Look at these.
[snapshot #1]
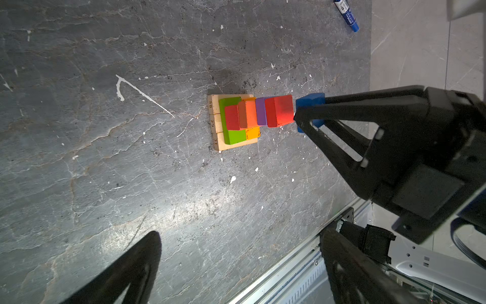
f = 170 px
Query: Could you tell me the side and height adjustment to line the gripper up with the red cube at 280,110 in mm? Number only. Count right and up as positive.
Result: (42, 35)
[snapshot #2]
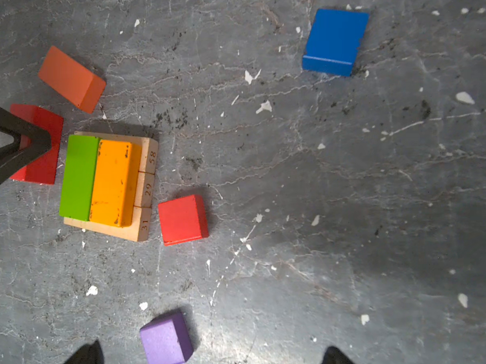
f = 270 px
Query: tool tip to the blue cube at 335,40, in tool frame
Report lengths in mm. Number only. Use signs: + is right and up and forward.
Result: (77, 98, 122)
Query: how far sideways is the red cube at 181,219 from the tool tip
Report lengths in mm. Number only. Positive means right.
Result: -18
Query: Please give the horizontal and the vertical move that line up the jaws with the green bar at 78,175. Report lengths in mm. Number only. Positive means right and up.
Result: (-97, 14)
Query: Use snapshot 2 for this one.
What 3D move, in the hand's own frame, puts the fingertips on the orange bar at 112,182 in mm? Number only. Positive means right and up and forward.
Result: (-68, 14, 120)
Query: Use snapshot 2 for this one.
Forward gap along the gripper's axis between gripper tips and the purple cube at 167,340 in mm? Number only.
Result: 68
